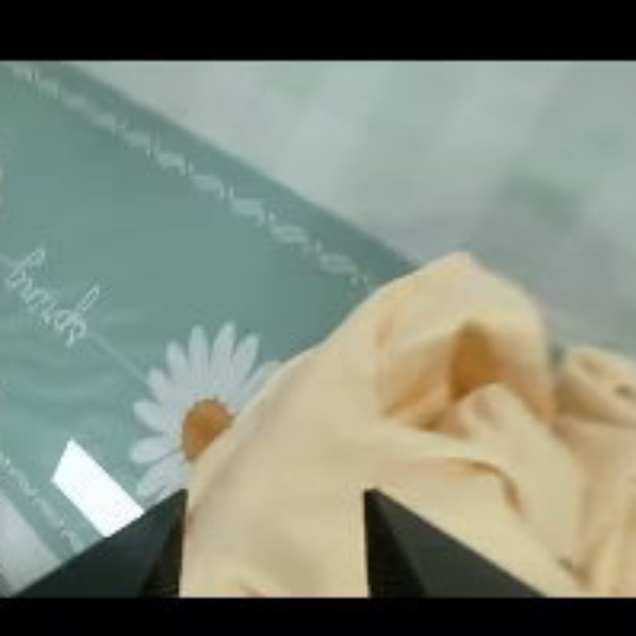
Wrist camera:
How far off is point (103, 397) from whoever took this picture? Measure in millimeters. 465
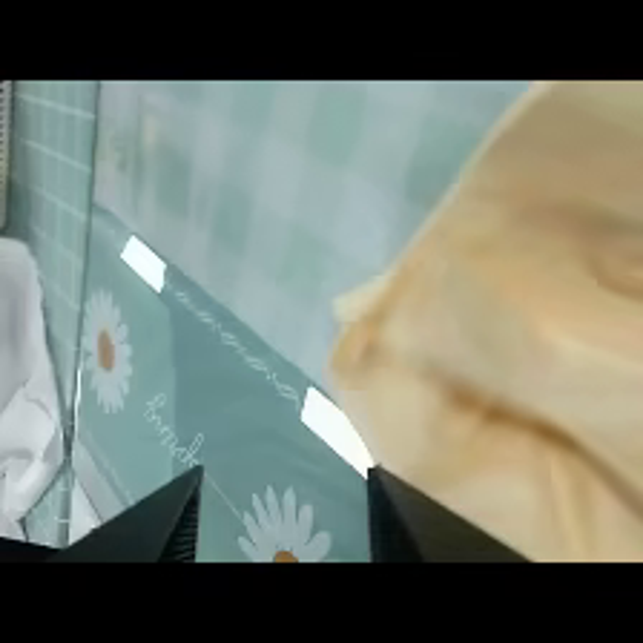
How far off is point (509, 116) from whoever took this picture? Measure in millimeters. 259
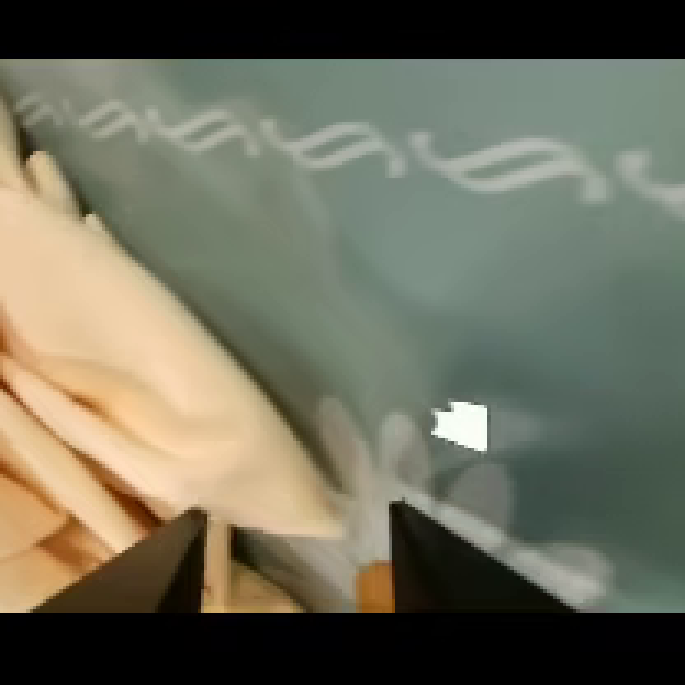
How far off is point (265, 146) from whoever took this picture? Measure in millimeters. 160
